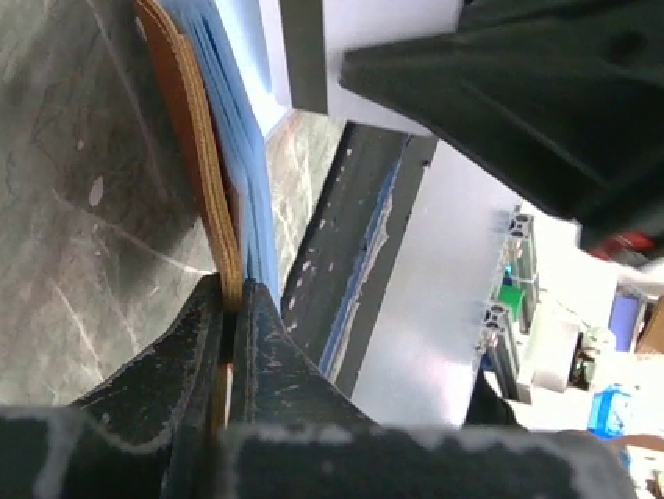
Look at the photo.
farther from camera: point (422, 154) or point (336, 50)? -> point (422, 154)
Give me the depth of point (474, 349). Use millimeters. Leave out the unit. -> 780
Of point (375, 355) and point (28, 240), is the latter farther from the camera? Reply YES or NO. -> NO
Give the depth of point (188, 337) relative to the camera. Use millimeters. Leave out the unit. -> 105
Please tell me the depth of point (128, 215) as seen from the camera. Use millimeters. Leave out the unit. -> 202
Point (375, 355) and point (28, 240): distance, in millimeters? Leave out the unit. -> 304
Now find how far point (422, 154) is from point (188, 337). Use millimeters. Leave out the unit. -> 356
